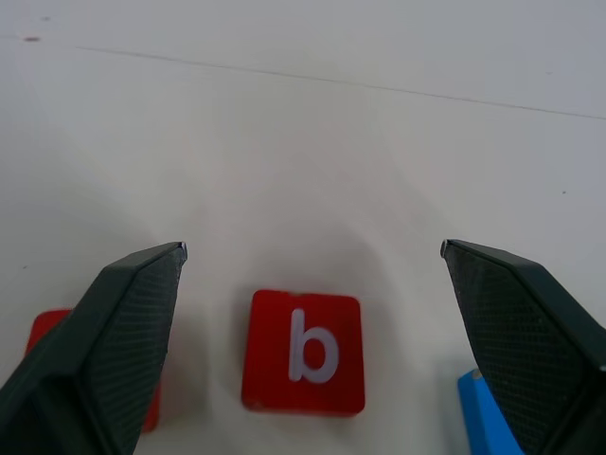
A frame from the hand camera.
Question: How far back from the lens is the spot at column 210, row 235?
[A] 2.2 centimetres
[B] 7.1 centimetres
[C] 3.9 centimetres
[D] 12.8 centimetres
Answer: [D]

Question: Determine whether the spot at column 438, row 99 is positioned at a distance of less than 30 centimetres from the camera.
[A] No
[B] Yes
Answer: [B]

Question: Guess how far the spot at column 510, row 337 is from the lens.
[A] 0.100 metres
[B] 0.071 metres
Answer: [B]

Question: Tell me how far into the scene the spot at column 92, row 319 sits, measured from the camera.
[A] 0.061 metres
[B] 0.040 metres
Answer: [A]

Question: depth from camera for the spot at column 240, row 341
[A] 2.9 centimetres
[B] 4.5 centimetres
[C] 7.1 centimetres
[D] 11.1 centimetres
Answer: [D]

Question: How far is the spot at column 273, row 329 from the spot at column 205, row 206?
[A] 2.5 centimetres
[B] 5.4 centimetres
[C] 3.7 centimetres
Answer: [B]

